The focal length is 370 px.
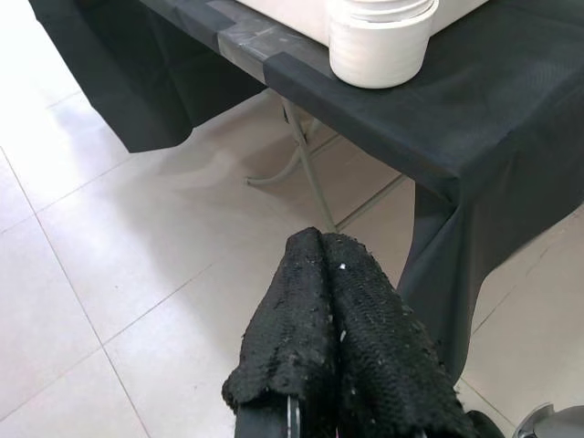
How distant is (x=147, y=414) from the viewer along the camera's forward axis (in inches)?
32.45

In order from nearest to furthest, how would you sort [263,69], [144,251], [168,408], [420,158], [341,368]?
[341,368], [420,158], [263,69], [168,408], [144,251]

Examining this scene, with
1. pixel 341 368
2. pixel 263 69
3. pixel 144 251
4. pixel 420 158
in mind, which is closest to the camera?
pixel 341 368

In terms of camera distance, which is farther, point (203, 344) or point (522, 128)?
point (203, 344)

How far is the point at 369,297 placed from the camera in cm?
6.6

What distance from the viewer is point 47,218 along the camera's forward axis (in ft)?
3.850

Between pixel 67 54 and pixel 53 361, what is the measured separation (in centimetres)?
73.4

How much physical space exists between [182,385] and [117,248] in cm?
46.4

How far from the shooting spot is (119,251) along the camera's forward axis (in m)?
1.081

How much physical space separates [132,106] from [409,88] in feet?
2.890

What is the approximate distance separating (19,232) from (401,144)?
4.276 ft

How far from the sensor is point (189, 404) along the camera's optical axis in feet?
2.719

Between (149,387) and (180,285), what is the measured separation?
25.9 centimetres

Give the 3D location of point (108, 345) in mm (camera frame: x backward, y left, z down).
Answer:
(-923, 469, 304)

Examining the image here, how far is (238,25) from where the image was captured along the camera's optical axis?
364mm

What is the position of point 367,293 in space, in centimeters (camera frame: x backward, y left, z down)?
(-6.7, -1.3, 1.3)

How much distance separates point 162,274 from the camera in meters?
1.025

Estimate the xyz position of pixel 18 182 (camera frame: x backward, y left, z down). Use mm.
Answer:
(-1275, 962, -143)

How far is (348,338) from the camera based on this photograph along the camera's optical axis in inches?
2.46

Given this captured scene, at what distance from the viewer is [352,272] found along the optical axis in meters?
0.072

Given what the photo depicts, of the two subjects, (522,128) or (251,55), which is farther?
(251,55)

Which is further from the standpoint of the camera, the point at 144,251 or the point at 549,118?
the point at 144,251

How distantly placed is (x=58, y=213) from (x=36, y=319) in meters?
0.364
